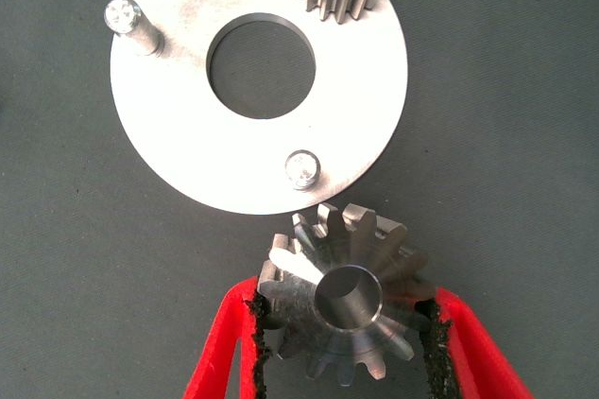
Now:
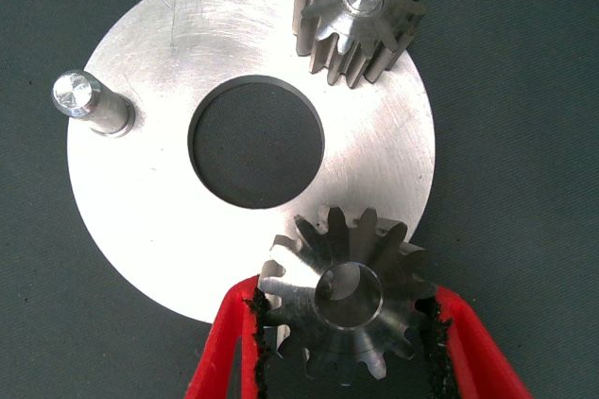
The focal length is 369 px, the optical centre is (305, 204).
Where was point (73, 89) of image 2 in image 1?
[119, 10]
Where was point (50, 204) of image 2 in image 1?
[96, 115]
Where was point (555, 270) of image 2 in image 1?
[509, 180]
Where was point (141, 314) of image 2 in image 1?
[167, 204]
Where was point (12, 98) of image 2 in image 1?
[66, 31]
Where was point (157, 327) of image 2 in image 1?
[180, 215]
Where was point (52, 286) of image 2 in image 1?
[97, 180]
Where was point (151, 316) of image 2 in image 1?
[175, 205]
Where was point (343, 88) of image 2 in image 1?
[332, 24]
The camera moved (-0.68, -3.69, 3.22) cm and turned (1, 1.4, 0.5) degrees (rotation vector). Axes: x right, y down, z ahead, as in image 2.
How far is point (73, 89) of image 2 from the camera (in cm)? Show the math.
In image 1: (119, 10)
Lens distortion: small
Corrected for the turn = (119, 10) rotated by (-1, -1.4, -0.5) degrees = (108, 17)
Parallax in y = 17 − 89 = -72 px
Pixels from centre = 17 − 204 = -187 px
Depth = (focal length × move down − pixels from centre × move ahead) / parallax = (369 × (-3.69) − (-187) × 3.22) / (-72) = (-1361.61 − (-602.14)) / (-72) = -759.47 / (-72) = 10.5 cm
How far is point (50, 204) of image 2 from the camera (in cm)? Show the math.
In image 1: (96, 115)
Lens distortion: small
Corrected for the turn = (96, 115) rotated by (-1, -1.4, -0.5) degrees = (84, 122)
Parallax in y = 122 − 204 = -82 px
Pixels from centre = 122 − 204 = -82 px
Depth = (focal length × move down − pixels from centre × move ahead) / parallax = (369 × (-3.69) − (-82) × 3.22) / (-82) = (-1361.61 − (-264.04)) / (-82) = -1097.57 / (-82) = 13.4 cm
